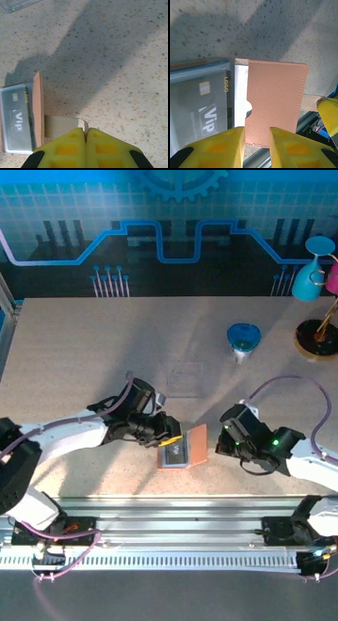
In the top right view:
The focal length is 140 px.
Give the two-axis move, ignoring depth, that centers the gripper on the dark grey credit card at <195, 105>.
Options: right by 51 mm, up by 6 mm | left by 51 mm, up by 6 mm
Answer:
left by 51 mm, up by 6 mm
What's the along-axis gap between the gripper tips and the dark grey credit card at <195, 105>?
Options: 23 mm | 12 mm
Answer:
23 mm
